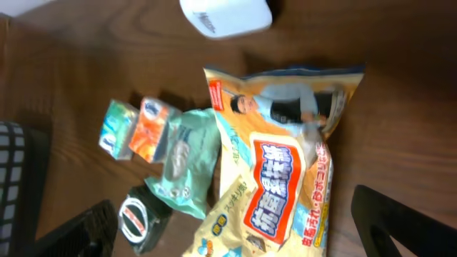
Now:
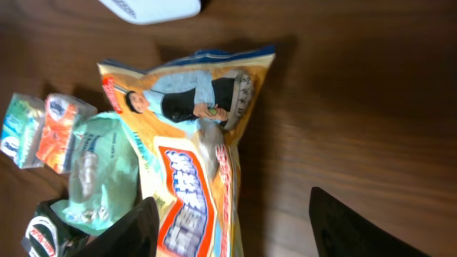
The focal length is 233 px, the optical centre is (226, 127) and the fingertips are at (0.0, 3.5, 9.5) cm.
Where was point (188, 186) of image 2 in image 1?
[275, 173]
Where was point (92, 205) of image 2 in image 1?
[178, 185]
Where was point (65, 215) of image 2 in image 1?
[156, 189]
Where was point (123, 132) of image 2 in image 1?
[215, 128]
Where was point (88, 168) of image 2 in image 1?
[180, 155]
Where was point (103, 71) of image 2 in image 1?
[209, 75]
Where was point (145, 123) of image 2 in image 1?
[245, 121]
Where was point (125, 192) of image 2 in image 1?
[204, 179]
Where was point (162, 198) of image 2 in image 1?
[245, 183]
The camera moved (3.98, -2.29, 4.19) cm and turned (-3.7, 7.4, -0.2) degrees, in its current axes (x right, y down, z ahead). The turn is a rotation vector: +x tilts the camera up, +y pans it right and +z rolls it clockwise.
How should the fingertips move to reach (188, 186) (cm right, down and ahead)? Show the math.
Match in image 1: (275, 173)
Lens distortion: small
Without the rotation = (275, 173) rotated by (3.7, -7.4, 0.2) degrees = (244, 157)
Parallax in x = 244 - 188 = 56 px
Pixels from centre = 244 - 226 = 18 px
Depth = (focal length * move right - pixels from centre * move ahead) / parallax = (233 * 3.98 - 18 * 4.19) / 56 = (927.34 - 75.42) / 56 = 851.92 / 56 = 15.2 cm
Right of the camera = (x - centre x) * depth / focal length = (188 - 226) * 15.2 / 233 = -2.5 cm
Down from the camera = (y - centre y) * depth / focal length = (186 - 127) * 15.2 / 233 = 3.8 cm
From the fingertips = (right, down, depth) - fingertips = (-2.5, 3.8, 15.2) - (0.0, 3.5, 9.5) = (-2.5, 0.3, 5.7) cm
Would closing now pinch that exact spot? no
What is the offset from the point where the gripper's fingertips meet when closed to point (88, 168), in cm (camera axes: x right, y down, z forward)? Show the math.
Match in image 1: (180, 155)
Lens distortion: small
Without the rotation = (180, 155) rotated by (3.7, -7.4, 0.2) degrees = (148, 140)
Parallax in x = 148 - 88 = 60 px
Pixels from centre = 148 - 226 = -78 px
Depth = (focal length * move right - pixels from centre * move ahead) / parallax = (233 * 3.98 - (-78) * 4.19) / 60 = (927.34 - (-326.82)) / 60 = 1254.16 / 60 = 20.9 cm
Right of the camera = (x - centre x) * depth / focal length = (88 - 226) * 20.9 / 233 = -12.4 cm
Down from the camera = (y - centre y) * depth / focal length = (168 - 127) * 20.9 / 233 = 3.7 cm
From the fingertips = (right, down, depth) - fingertips = (-12.4, 3.7, 20.9) - (0.0, 3.5, 9.5) = (-12.4, 0.2, 11.4) cm
Would closing now pinch that exact spot? no
